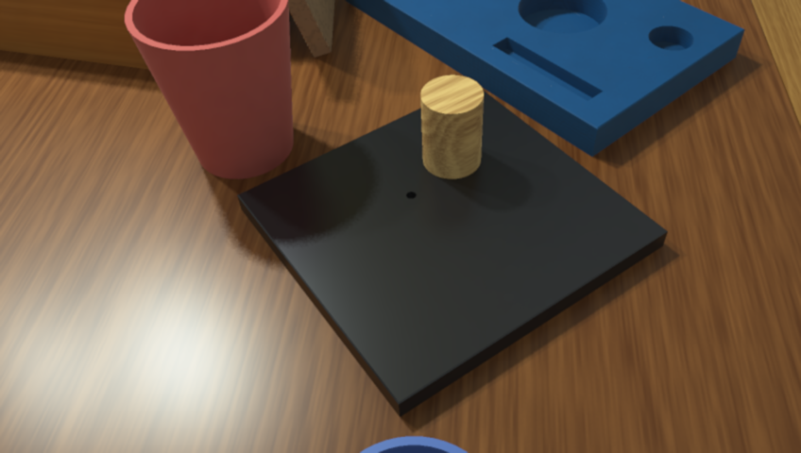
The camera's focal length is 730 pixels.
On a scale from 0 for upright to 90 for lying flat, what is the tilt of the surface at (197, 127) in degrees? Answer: 7
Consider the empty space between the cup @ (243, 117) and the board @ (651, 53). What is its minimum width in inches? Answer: 4
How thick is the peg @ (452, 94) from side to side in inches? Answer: 1
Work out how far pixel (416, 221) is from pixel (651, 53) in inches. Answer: 6
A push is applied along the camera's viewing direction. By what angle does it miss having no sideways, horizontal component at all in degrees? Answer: 43
